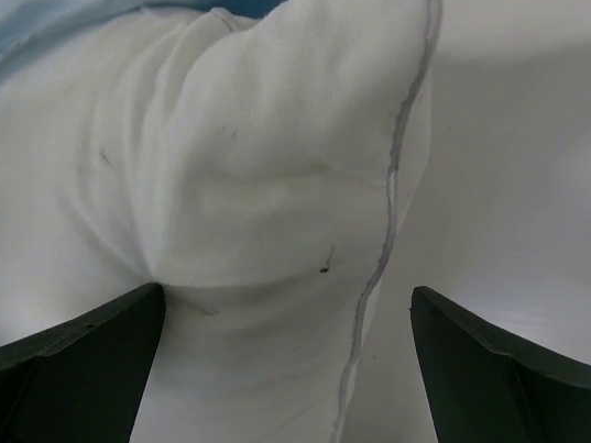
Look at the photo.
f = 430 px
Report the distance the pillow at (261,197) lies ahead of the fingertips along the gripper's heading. The along-axis distance from the fingertips to the pillow at (261,197) works out to 0.4 in.
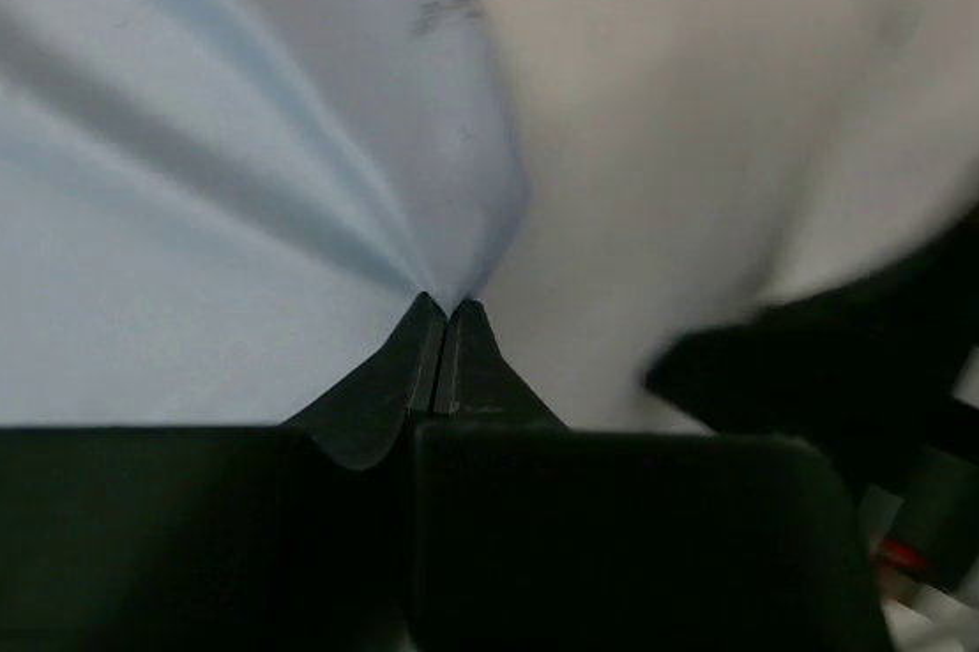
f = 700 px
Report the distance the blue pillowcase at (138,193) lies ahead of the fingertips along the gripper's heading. The along-axis distance from the fingertips to the blue pillowcase at (138,193) works out to 3.5 in.
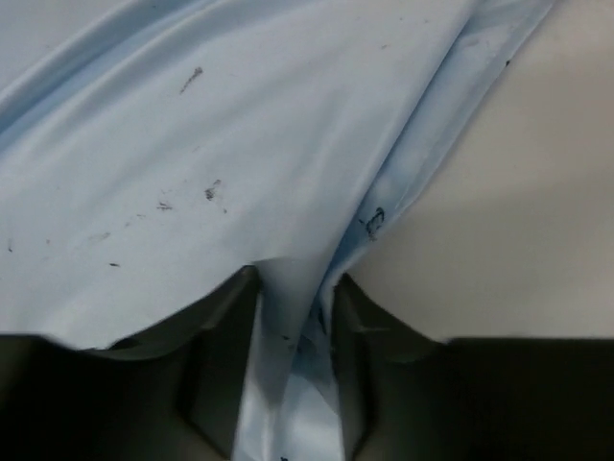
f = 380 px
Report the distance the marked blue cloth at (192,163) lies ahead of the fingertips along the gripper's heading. The along-axis distance from the fingertips to the marked blue cloth at (192,163) works out to 2.0 in.
